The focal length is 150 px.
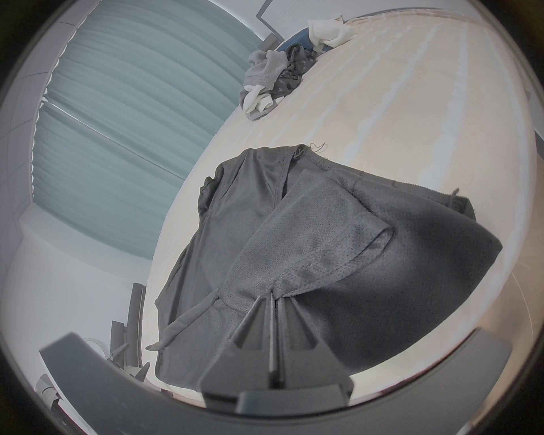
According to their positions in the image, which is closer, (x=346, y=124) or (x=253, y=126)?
(x=346, y=124)

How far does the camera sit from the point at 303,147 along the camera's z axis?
169 millimetres

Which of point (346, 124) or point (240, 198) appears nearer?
point (346, 124)

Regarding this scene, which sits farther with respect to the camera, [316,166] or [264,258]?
[316,166]

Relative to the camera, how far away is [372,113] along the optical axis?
0.116 metres

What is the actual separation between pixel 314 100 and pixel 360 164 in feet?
0.594

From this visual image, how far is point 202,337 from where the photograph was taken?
0.146m

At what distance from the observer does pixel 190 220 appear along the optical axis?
422 mm

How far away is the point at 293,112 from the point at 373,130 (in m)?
0.179

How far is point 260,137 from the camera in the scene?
291 millimetres

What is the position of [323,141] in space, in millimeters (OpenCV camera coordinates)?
(61, -88, 154)

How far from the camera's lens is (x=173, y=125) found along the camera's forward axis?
3.832 feet

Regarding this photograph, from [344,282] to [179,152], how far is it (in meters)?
1.811

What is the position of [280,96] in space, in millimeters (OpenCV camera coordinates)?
(22, -309, 309)

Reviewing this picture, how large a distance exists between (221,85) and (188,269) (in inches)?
65.85

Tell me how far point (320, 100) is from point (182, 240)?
49.5 centimetres

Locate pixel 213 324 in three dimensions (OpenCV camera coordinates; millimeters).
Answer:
(-68, 125, 142)

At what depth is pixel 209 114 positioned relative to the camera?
4.058ft

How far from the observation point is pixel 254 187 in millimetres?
210

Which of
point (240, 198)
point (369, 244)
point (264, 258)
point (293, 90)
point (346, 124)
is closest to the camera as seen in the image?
point (369, 244)

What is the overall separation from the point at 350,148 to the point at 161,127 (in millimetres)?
1781

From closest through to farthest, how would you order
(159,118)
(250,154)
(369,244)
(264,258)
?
1. (369,244)
2. (264,258)
3. (250,154)
4. (159,118)

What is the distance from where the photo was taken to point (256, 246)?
0.115 m
